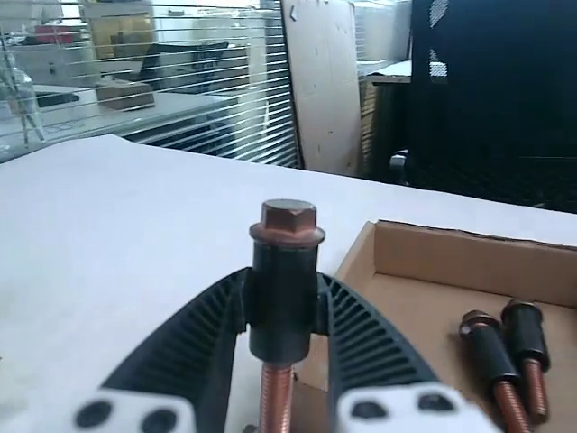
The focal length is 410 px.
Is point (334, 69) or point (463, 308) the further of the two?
point (334, 69)

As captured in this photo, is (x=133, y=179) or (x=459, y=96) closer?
(x=133, y=179)

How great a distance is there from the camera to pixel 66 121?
828mm

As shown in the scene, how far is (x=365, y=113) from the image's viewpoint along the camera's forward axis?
55.78 inches

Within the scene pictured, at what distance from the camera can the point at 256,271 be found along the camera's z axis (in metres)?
0.12

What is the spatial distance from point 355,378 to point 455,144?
68.3cm

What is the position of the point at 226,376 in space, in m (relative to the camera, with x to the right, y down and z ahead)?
(-0.017, 0.040, 0.101)

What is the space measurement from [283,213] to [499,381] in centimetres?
14.4

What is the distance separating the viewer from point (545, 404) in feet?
0.59

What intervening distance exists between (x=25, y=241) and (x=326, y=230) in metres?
0.27

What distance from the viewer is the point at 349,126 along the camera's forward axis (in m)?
1.31

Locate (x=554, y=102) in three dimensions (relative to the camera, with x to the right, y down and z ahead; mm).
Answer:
(381, -170, 604)

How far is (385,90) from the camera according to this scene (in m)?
1.49

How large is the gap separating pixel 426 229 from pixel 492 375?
0.341ft

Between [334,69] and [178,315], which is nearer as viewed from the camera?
[178,315]

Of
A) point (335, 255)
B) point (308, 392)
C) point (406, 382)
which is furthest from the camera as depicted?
point (335, 255)

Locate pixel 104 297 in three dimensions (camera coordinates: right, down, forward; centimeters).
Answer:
(-13.5, 5.6, 28.6)

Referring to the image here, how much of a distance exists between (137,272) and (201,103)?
82.2 centimetres

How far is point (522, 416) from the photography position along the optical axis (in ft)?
0.57

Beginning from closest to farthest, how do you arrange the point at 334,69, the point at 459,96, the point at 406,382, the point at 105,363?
the point at 406,382
the point at 105,363
the point at 459,96
the point at 334,69

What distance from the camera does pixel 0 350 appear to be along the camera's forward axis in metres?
0.24

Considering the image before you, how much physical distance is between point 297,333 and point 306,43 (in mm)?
999

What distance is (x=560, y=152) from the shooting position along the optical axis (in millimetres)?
628
